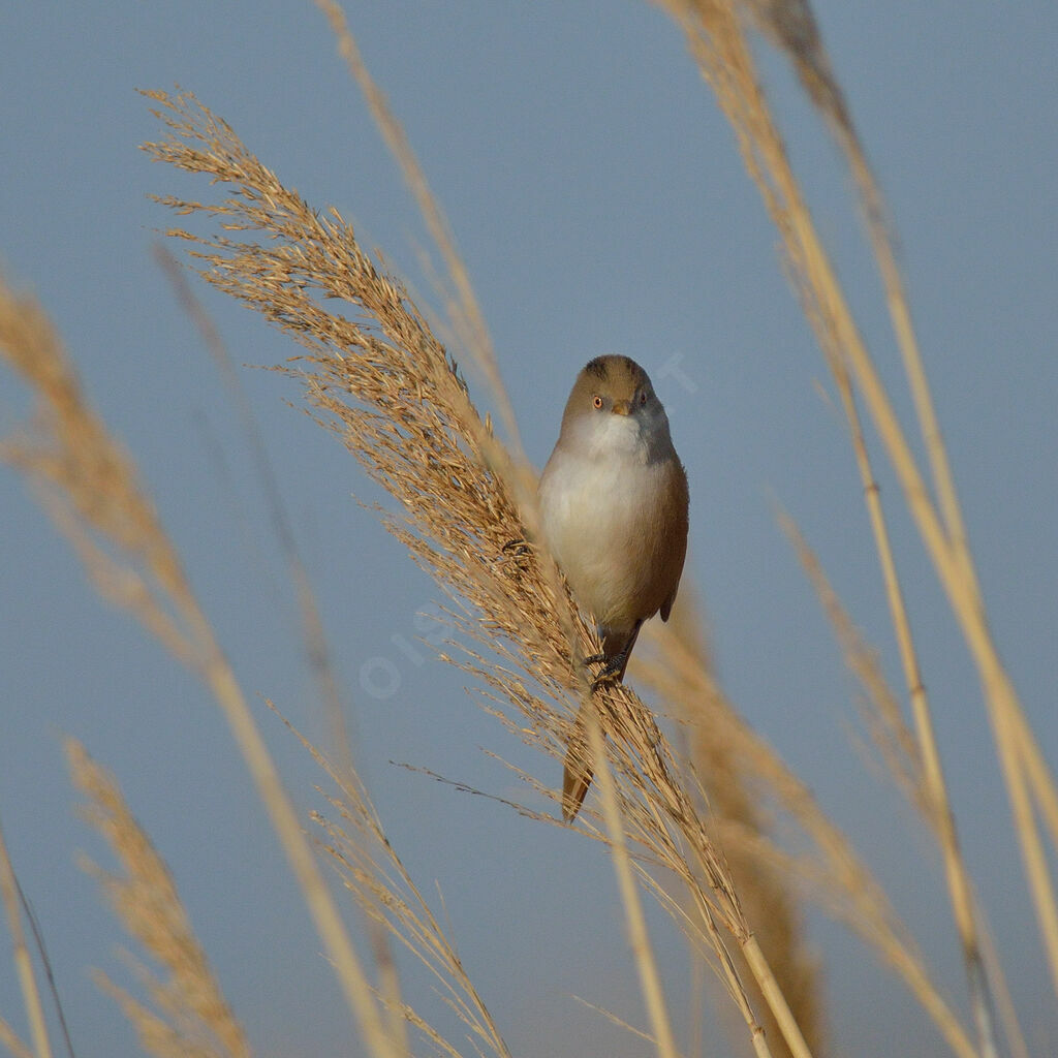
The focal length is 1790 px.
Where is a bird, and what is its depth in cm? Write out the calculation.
Position in the image: (614, 521)
Opposite edges: (572, 819), (620, 355)
Apparent size = sqrt((620 - 572)^2 + (819 - 355)^2) = 466 px
Real size: about 14.0 cm
Distance from the camera = focal length * real size / apparent size = 1790 * 14.0 / 466 = 53.8 cm
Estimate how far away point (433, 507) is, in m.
0.428
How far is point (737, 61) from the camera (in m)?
0.329
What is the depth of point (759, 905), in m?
0.556
